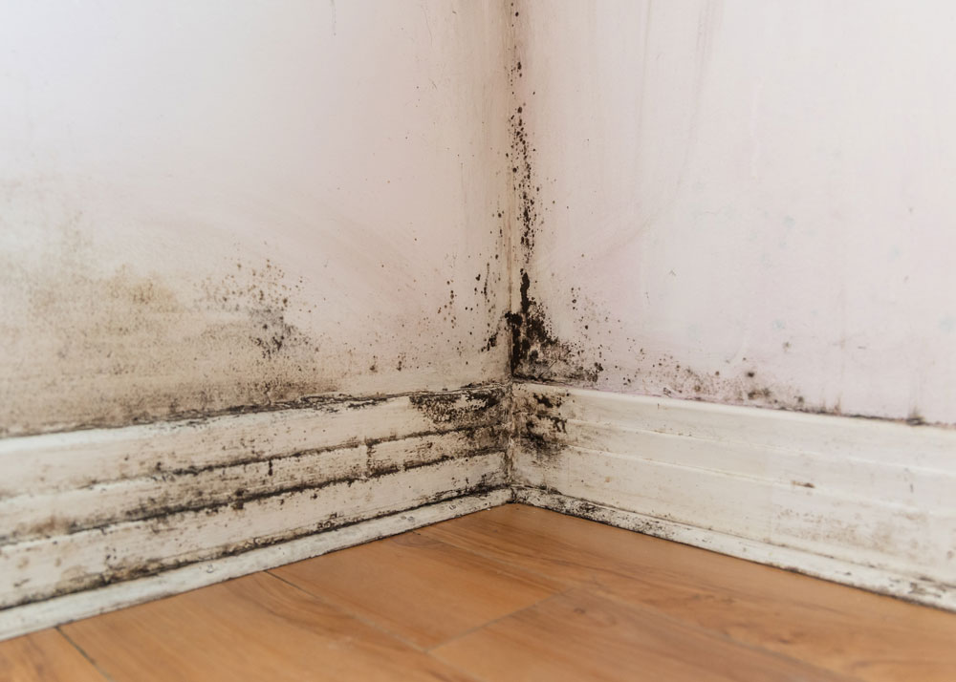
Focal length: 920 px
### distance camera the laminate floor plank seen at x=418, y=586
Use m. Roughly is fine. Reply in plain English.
0.65m or so.

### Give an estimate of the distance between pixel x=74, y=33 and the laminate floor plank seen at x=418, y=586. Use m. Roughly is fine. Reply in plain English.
roughly 0.44m

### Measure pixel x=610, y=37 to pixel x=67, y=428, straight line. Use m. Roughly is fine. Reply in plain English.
approx 0.52m

